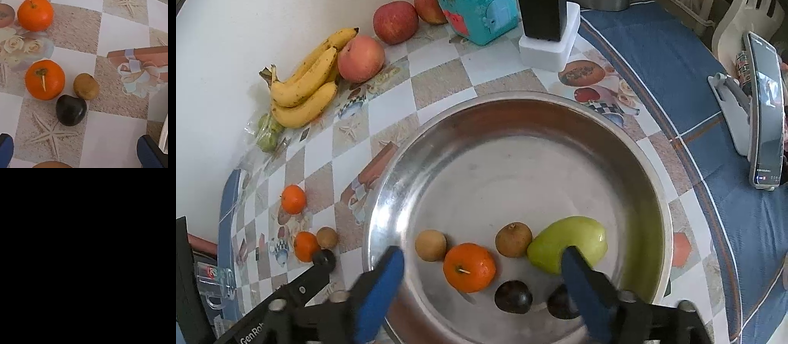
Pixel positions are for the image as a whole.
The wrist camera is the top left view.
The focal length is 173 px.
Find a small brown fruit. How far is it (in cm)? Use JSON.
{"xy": [86, 86], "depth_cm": 15.4}
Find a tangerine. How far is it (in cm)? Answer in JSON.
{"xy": [44, 79], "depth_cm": 14.0}
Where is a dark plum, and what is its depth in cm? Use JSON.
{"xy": [71, 110], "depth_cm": 14.7}
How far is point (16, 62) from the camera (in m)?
0.173
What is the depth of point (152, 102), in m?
0.177
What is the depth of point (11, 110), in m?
0.160
